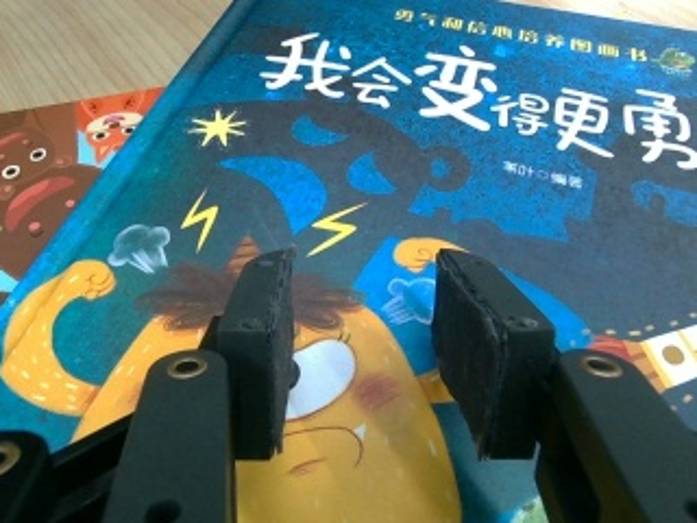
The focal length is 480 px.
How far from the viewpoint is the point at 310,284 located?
0.12 m

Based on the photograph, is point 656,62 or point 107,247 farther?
point 656,62

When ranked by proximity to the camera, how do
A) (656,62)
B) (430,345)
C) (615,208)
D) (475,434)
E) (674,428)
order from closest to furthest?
(674,428) → (475,434) → (430,345) → (615,208) → (656,62)

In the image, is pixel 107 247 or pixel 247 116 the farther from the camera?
pixel 247 116

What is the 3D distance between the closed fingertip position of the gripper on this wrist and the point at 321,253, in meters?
0.02

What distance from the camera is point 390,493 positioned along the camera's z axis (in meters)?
0.09

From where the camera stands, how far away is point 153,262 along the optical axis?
12.0 centimetres

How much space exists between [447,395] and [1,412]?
9.8 centimetres

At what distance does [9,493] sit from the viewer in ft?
0.15

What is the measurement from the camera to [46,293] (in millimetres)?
115

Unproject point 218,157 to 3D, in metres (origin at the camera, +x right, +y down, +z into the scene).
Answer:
(-0.039, -0.031, 0.140)

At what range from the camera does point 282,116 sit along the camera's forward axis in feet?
0.49

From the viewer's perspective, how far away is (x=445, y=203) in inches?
5.23

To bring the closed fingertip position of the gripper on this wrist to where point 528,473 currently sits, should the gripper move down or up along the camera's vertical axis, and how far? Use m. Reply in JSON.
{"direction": "down", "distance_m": 0.036}

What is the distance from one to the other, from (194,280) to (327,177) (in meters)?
0.05

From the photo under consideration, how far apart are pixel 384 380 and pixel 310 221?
0.05 meters

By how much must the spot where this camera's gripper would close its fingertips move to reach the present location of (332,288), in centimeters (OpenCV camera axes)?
(-0.8, 0.0, 0.5)

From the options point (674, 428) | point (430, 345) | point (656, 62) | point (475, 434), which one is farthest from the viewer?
point (656, 62)

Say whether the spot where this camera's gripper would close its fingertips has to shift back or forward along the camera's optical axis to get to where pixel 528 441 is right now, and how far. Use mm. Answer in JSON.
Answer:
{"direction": "back", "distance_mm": 39}

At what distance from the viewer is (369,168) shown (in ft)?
0.46

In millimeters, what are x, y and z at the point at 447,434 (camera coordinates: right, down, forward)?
(21, 36, 100)

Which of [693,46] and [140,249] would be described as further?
[693,46]

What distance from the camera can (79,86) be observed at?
0.20 metres

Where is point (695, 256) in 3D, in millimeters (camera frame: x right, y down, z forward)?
(90, -1, 126)

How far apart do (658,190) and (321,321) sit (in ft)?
0.34

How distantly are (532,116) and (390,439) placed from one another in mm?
111

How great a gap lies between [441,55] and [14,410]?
165 mm
